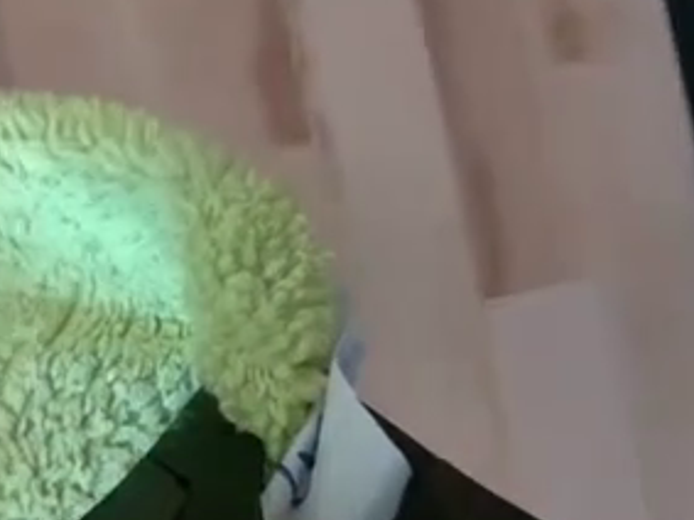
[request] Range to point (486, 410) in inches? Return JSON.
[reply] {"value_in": 10.0}
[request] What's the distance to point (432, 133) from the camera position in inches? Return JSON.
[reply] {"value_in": 10.1}
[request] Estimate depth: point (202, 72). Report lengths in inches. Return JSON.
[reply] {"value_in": 8.9}
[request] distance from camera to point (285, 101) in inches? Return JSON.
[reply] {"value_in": 9.3}
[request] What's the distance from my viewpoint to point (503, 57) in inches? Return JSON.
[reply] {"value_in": 10.6}
